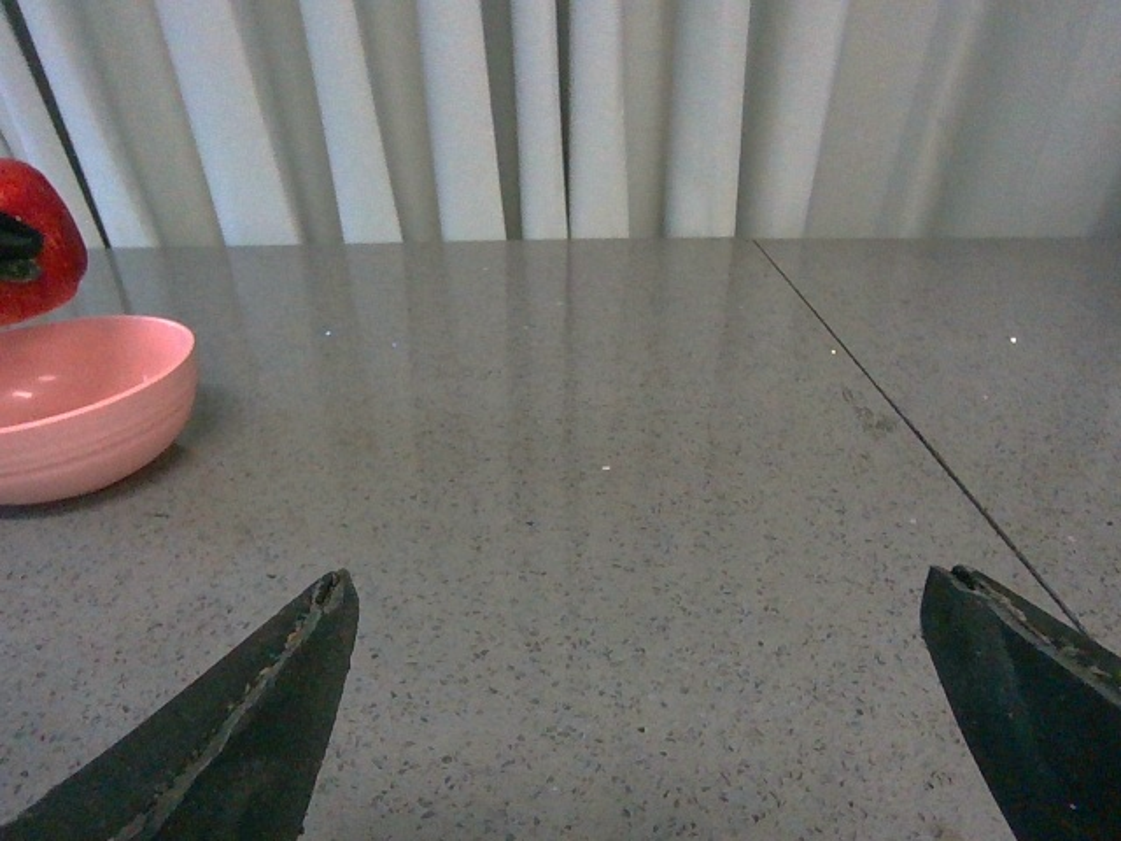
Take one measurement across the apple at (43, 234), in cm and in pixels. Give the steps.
True span ≈ 6.8 cm
Opposite edges: (43, 177), (43, 312)
Apparent span = 312 - 177 = 135 px
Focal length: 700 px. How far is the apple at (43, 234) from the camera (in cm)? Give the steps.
Depth = focal length * true span / apparent span = 700 * 6.8 / 135 = 35.3 cm
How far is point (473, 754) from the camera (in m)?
0.218
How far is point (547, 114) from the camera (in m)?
0.644
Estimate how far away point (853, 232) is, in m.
0.730
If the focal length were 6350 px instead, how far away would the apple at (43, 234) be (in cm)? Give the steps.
Depth = focal length * true span / apparent span = 6350 * 6.8 / 135 = 319.9 cm
